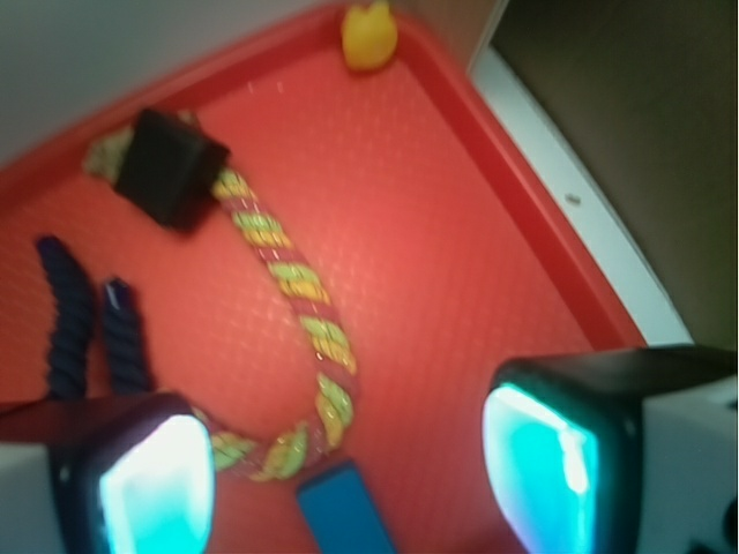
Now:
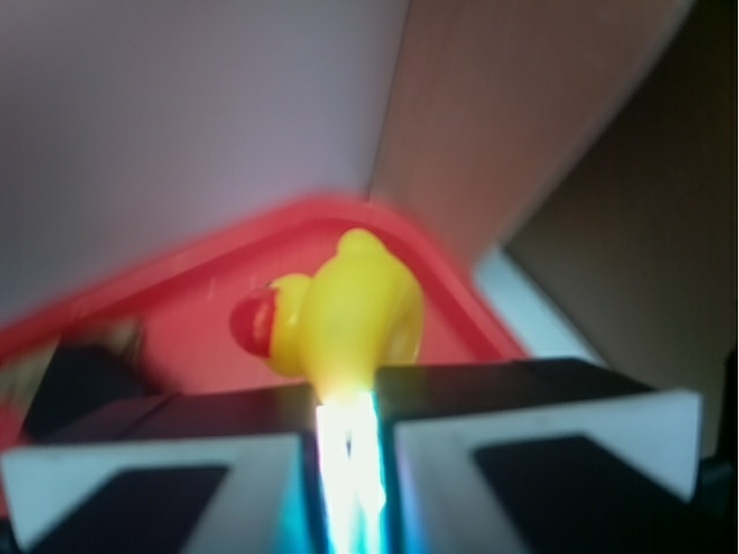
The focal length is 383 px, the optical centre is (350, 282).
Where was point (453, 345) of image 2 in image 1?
[455, 149]
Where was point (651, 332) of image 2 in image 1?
[630, 145]
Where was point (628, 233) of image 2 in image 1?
[613, 49]
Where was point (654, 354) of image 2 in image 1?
[631, 167]
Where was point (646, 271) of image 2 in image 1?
[626, 85]
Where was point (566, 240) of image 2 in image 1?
[565, 62]
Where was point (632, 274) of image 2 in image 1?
[615, 88]
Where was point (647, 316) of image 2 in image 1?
[626, 130]
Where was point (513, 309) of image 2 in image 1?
[515, 128]
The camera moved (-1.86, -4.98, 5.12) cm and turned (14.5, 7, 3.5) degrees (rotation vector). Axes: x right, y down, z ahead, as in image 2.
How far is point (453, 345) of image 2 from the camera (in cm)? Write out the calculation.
Match in image 1: (455, 149)
Lens distortion: small
With the camera's turn undone = (455, 149) rotated by (-14.5, -7, -3.5) degrees = (397, 249)
Parallax in y = 249 − 345 = -96 px
Pixels from centre = 249 − 282 = -33 px
Depth = (focal length × move down − pixels from centre × move ahead) ÷ parallax = (383 × (-4.98) − (-33) × 5.12) ÷ (-96) = (-1907.34 − (-168.96)) ÷ (-96) = -1738.38 ÷ (-96) = 18.1 cm
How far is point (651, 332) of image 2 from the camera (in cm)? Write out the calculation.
Match in image 1: (630, 145)
Lens distortion: too large to triangulate
Depth by eye ≈ 16.1 cm
